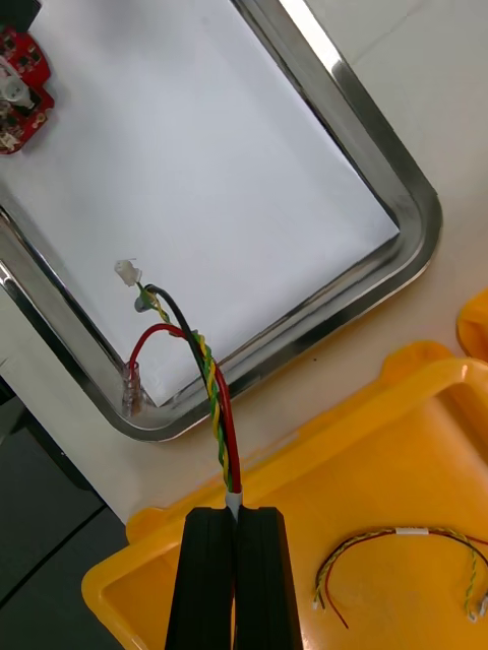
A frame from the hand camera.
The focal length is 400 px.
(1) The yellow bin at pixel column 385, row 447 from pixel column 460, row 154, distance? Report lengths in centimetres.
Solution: It's about 20.3 centimetres.
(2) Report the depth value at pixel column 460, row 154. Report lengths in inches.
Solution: Roughly 9.8 inches from the viewpoint.
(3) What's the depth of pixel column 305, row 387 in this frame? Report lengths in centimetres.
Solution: Roughly 29.4 centimetres from the viewpoint.
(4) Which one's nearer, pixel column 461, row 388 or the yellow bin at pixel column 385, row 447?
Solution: Pixel column 461, row 388, it seems.
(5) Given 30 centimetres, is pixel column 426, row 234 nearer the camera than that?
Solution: yep
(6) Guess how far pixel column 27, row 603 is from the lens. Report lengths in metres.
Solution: Roughly 1.259 metres.
